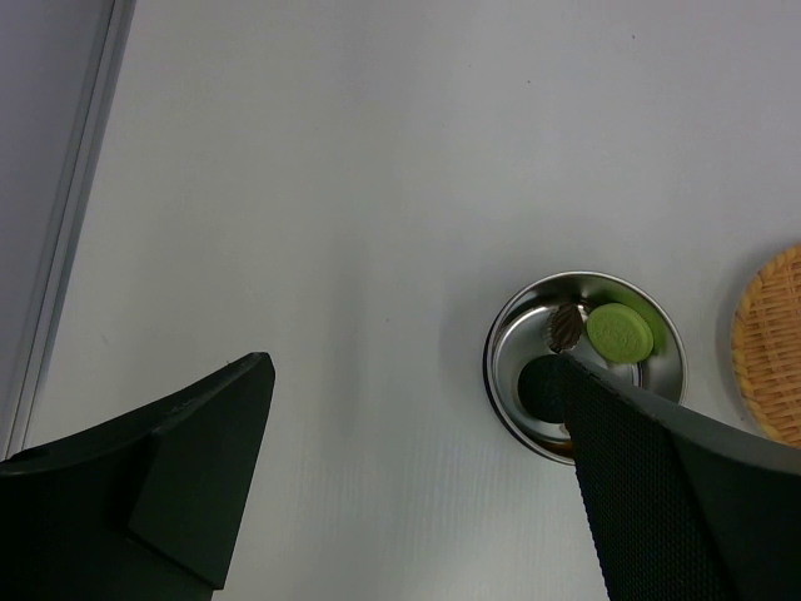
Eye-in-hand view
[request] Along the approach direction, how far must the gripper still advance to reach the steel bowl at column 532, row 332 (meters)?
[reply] I'd say 0.129m.
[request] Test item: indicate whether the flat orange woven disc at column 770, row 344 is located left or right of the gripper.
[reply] Right, judging by the image.
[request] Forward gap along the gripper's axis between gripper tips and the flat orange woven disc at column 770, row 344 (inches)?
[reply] Estimated 4.4in.
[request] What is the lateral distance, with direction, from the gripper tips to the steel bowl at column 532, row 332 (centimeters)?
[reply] Approximately 8.8cm to the right.
